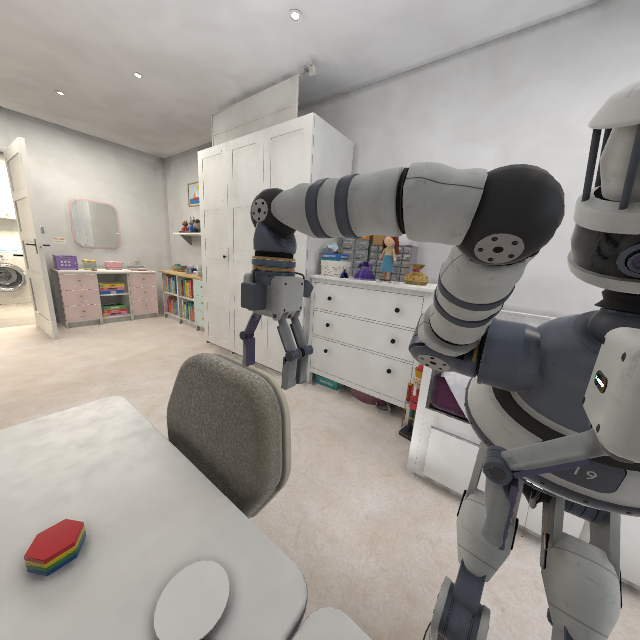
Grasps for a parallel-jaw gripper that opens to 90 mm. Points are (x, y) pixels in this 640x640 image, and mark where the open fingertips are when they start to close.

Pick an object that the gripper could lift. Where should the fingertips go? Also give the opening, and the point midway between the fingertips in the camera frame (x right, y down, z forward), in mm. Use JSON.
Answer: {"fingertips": [[14, 575], [95, 527]], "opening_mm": 82, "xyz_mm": [-370, 325, 369]}

